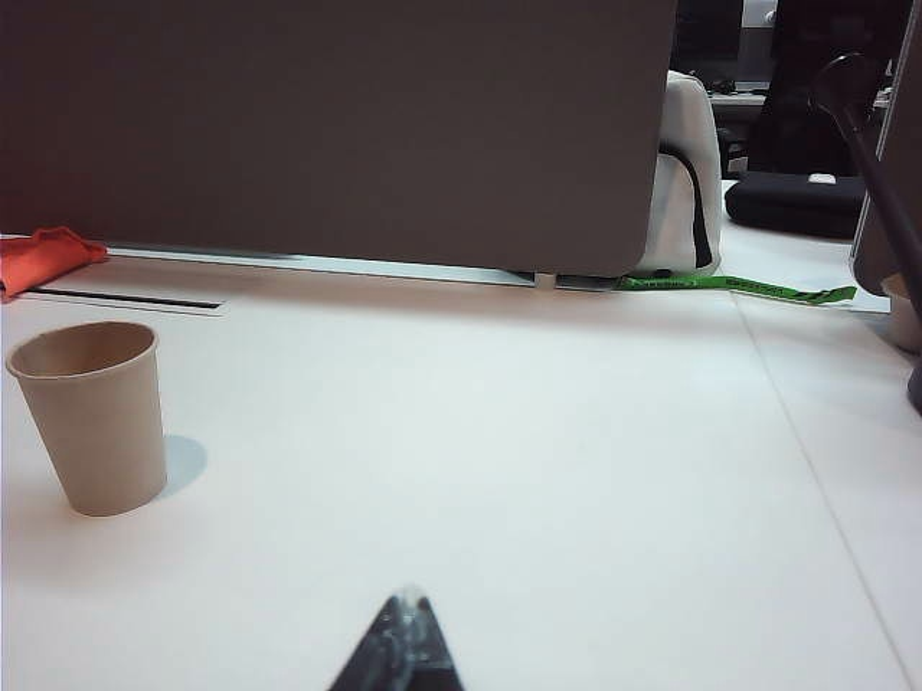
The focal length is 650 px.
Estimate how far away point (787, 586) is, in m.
0.332
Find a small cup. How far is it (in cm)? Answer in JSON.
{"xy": [113, 474], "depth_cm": 36.6}
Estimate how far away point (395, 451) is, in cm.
43.9
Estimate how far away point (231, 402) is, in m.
0.494
